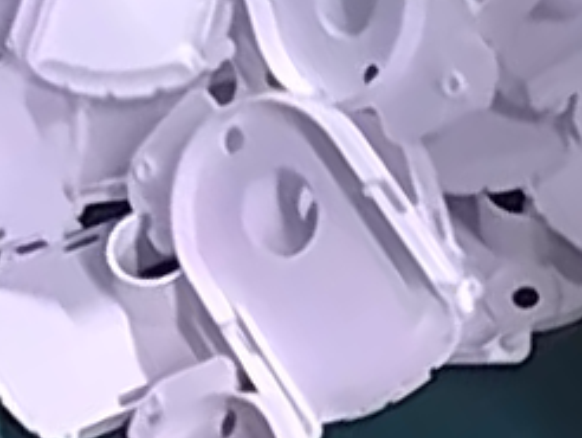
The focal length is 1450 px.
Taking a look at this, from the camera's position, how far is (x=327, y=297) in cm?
38.4

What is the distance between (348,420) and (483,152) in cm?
8.3

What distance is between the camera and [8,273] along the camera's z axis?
44.4 cm

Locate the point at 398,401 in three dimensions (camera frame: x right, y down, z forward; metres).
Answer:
(0.029, 0.048, 0.386)

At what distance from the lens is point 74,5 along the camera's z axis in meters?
0.45

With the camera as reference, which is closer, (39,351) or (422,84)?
(422,84)

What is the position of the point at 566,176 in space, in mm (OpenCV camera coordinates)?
(76, -12, 394)

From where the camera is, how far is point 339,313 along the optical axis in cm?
38.1

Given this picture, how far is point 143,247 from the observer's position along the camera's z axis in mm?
417

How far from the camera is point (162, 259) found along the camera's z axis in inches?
16.29

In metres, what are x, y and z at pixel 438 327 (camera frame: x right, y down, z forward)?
(0.037, 0.028, 0.367)

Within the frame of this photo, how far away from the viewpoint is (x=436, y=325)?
366 millimetres

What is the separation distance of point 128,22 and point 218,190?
0.07m

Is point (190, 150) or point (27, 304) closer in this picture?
point (190, 150)

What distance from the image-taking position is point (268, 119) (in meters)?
0.39

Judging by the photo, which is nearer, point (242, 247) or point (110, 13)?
point (242, 247)

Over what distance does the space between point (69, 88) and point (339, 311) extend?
114mm

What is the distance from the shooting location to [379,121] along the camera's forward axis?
397mm

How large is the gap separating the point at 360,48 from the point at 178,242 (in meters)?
0.07

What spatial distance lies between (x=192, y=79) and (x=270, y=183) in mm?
48

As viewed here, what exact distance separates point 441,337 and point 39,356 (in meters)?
0.12
